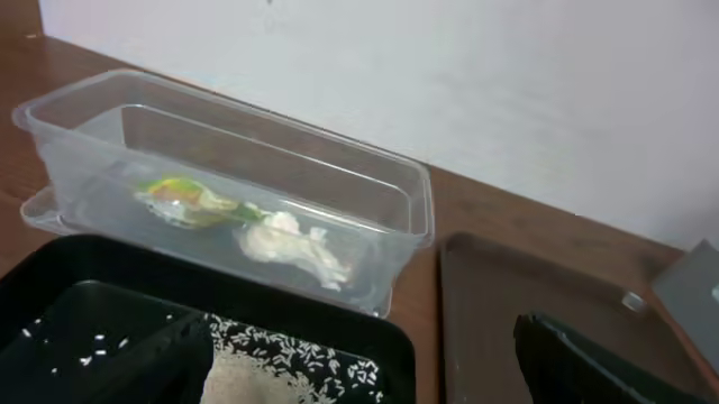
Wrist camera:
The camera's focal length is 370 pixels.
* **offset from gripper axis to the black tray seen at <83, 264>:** left 20.4 centimetres, down 8.5 centimetres
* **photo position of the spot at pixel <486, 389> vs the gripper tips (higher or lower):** lower
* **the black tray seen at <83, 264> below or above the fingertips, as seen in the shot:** above
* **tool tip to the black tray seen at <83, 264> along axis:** 14.6 centimetres
